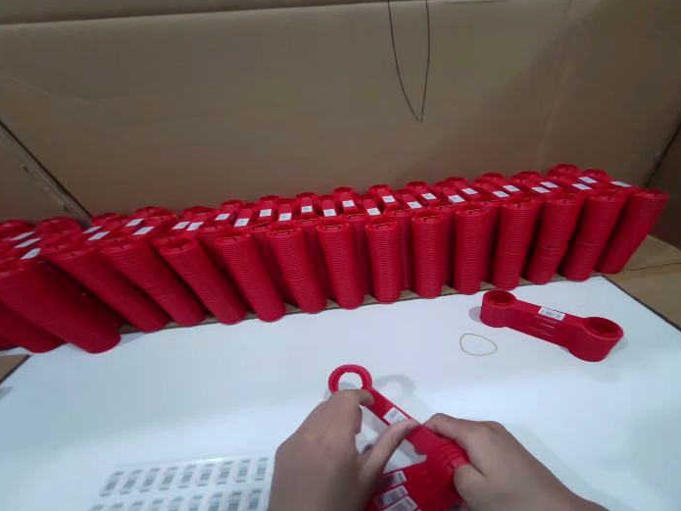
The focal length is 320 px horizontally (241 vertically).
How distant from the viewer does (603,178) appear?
0.424 meters

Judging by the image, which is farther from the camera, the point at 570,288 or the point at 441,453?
the point at 570,288

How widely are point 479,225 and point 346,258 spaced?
18.1 centimetres

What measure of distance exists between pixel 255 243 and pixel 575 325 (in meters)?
0.387

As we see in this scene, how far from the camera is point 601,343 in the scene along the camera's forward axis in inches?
11.50

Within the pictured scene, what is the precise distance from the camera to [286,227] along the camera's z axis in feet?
1.332

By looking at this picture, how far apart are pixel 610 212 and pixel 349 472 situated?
0.466 m

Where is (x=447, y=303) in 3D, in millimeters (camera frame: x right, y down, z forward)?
(156, 93, 444)

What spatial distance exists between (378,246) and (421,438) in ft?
0.867

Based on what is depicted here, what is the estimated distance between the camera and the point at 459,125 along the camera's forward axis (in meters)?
0.455

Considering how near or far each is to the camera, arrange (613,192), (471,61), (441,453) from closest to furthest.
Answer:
(441,453) → (613,192) → (471,61)

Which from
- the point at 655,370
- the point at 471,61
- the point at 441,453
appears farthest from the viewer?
the point at 471,61

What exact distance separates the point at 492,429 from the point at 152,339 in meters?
0.467

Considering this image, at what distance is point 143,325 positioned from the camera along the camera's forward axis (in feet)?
1.646

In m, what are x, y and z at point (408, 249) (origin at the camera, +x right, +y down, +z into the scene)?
(0.094, -0.011, 0.425)

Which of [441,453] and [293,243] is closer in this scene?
[441,453]

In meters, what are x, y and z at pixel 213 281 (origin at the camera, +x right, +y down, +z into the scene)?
(-0.165, 0.046, 0.449)

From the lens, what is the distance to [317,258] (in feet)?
1.393

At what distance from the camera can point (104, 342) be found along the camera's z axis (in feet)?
1.624

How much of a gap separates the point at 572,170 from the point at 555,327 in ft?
1.127

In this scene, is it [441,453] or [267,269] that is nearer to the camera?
[441,453]

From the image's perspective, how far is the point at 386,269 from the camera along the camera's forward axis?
42.8 cm

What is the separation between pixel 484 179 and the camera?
1.555ft
